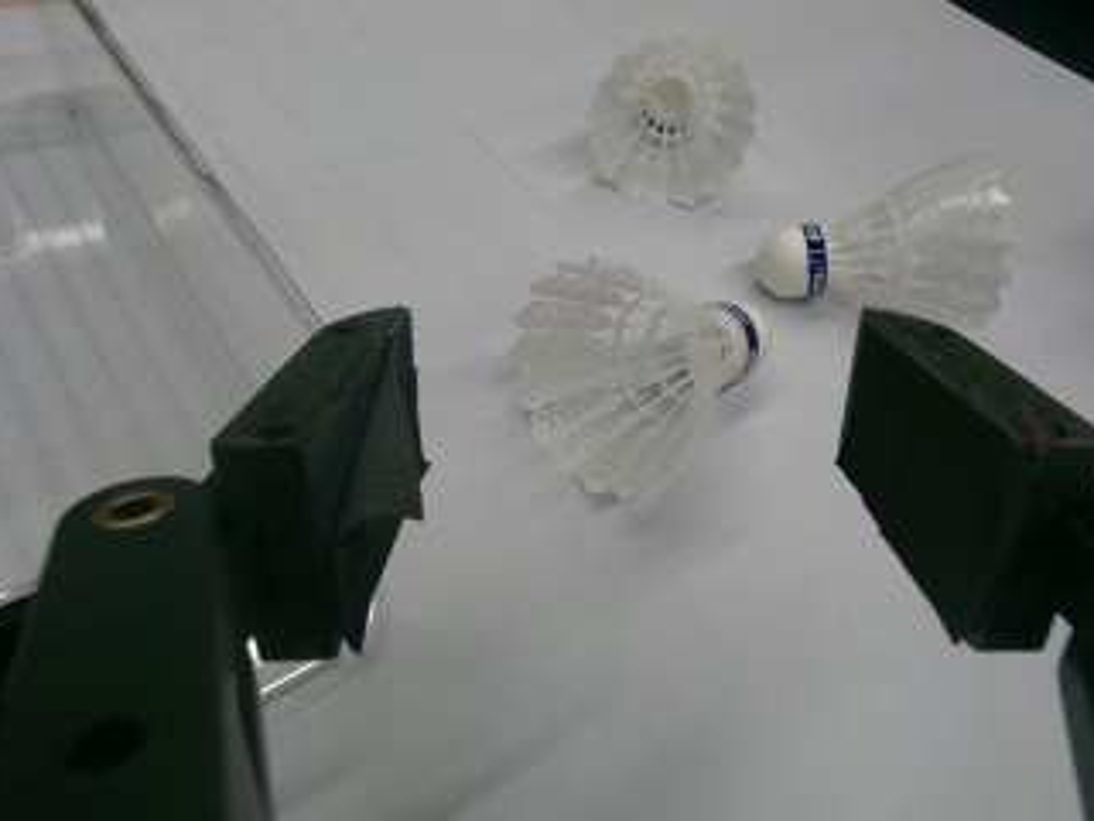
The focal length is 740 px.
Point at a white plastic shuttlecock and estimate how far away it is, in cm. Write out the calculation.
Pixel: (907, 258)
Endpoints: (767, 239), (1003, 239)
Size in pixels = 1003 − 767 = 236 px
Physical size ≈ 7.6 cm
Depth = focal length × physical size ÷ size in pixels = 740 × 7.6 ÷ 236 = 23.8 cm
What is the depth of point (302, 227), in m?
0.256
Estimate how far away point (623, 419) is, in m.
0.224
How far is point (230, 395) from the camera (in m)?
0.206
